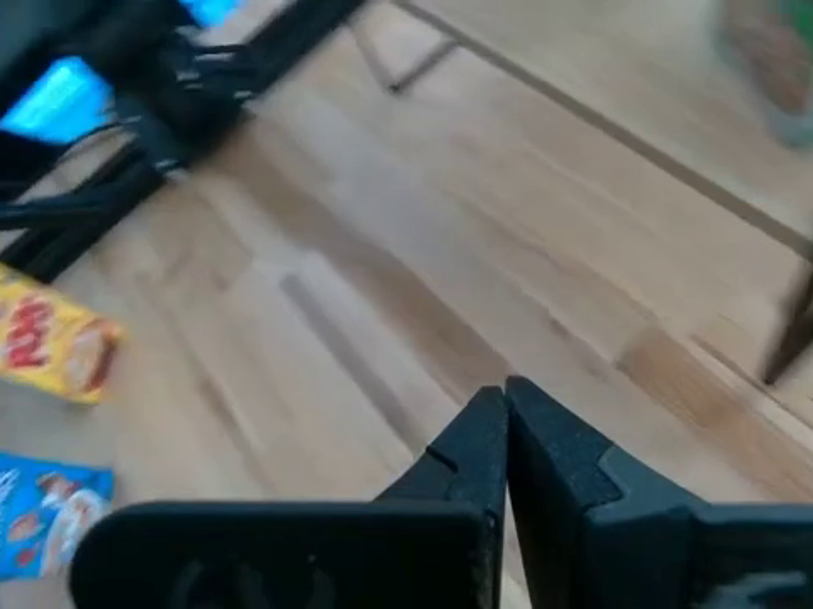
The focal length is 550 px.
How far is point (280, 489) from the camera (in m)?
0.383
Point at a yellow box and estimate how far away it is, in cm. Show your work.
Location: (2, 329)
Edges: (5, 378), (28, 277)
Size in the image = sqrt((28 - 5)^2 + (378 - 277)^2) = 104 px
Physical size: about 7.9 cm
Distance = focal length * physical size / size in the image = 550 * 7.9 / 104 = 41.8 cm
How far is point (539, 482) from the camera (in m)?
0.076
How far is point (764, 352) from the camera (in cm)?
32.2
